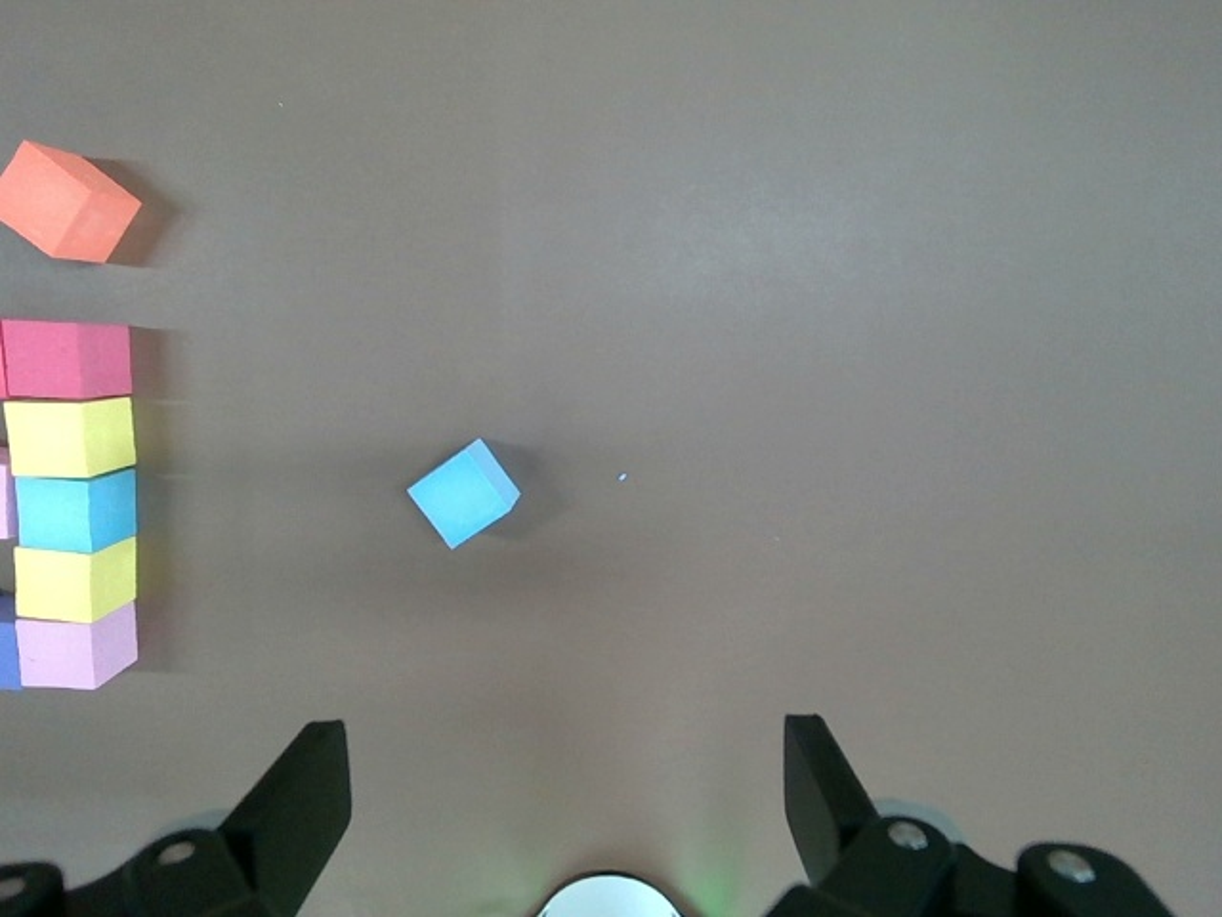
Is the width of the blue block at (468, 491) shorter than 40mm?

no

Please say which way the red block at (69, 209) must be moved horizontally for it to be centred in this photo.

right

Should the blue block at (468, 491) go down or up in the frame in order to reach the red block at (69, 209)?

up

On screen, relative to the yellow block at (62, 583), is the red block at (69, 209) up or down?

up

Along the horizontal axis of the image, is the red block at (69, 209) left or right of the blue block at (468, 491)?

left

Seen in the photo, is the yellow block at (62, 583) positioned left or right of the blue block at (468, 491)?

left

